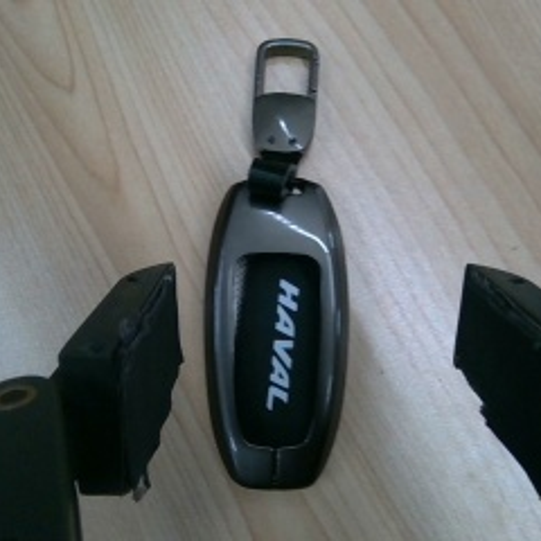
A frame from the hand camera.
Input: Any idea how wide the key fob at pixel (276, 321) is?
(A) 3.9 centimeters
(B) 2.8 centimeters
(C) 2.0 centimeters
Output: A
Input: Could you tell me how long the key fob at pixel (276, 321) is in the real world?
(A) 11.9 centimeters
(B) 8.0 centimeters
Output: B
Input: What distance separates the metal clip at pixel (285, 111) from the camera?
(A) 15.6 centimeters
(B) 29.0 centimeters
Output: A
